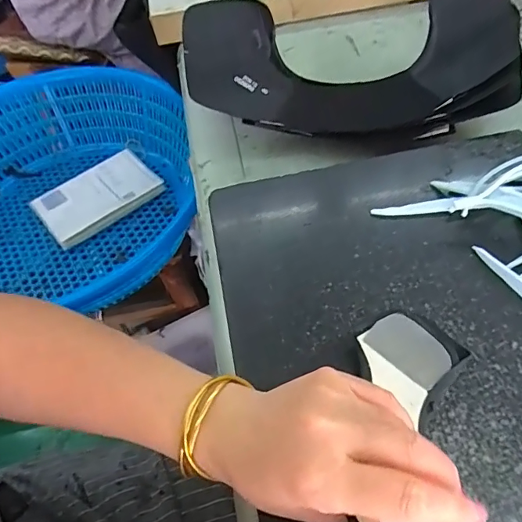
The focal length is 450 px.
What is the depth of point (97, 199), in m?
0.785
